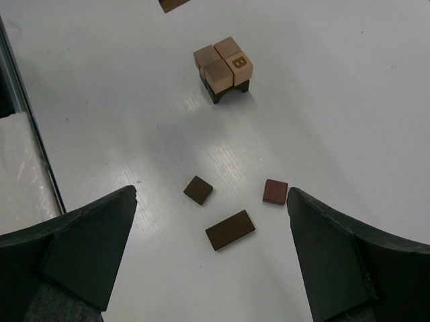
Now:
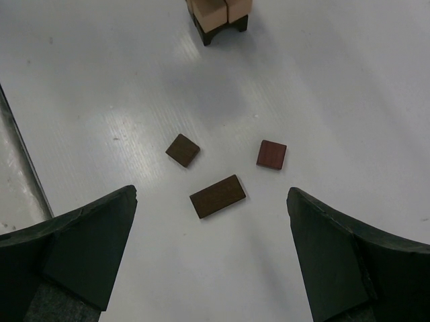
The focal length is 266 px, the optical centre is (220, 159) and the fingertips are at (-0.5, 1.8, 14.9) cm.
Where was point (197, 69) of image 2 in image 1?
[209, 123]
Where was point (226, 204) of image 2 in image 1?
[238, 236]
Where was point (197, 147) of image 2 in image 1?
[211, 187]
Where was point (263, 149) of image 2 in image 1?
[267, 187]
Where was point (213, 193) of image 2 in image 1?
[226, 226]
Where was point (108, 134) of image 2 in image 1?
[132, 178]
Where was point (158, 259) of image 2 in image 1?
[177, 291]
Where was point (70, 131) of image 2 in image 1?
[99, 176]
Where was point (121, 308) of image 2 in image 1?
out of view
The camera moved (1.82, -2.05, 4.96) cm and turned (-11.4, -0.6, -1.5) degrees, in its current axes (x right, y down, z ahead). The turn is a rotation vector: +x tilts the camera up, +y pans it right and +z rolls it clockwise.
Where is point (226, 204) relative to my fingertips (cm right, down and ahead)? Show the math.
Same point in image 1: (238, 236)
Lens distortion: small
With the camera's turn undone = (238, 236) rotated by (11.4, 0.6, 1.5) degrees = (239, 182)
Disparity in y = 182 - 204 = -22 px
Pixels from centre = 182 - 159 = 23 px
Depth = (focal length * move down - pixels from centre * move ahead) / disparity = (266 * (-2.05) - 23 * 4.96) / (-22) = (-545.3 - 114.08) / (-22) = -659.38 / (-22) = 30.0 cm
Right of the camera = (x - centre x) * depth / focal length = (226 - 220) * 30.0 / 266 = 0.7 cm
Down from the camera = (y - centre y) * depth / focal length = (204 - 159) * 30.0 / 266 = 5.1 cm
Offset = (right, down, depth) - fingertips = (0.7, 5.1, 30.0) - (-0.5, 1.8, 14.9) = (1.2, 3.3, 15.1) cm
Would closing now pinch that exact spot? no
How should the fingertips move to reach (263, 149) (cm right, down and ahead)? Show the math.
Same point in image 1: (267, 187)
Lens distortion: small, but the point shifts too little to triangulate reliably
Estimated depth ≈ 31.0 cm
Right of the camera = (x - centre x) * depth / focal length = (263 - 220) * 31.0 / 266 = 5.0 cm
Down from the camera = (y - centre y) * depth / focal length = (149 - 159) * 31.0 / 266 = -1.2 cm
Offset = (right, down, depth) - fingertips = (5.0, -1.2, 31.0) - (-0.5, 1.8, 14.9) = (5.5, -3.0, 16.1) cm
Would closing now pinch that exact spot? no
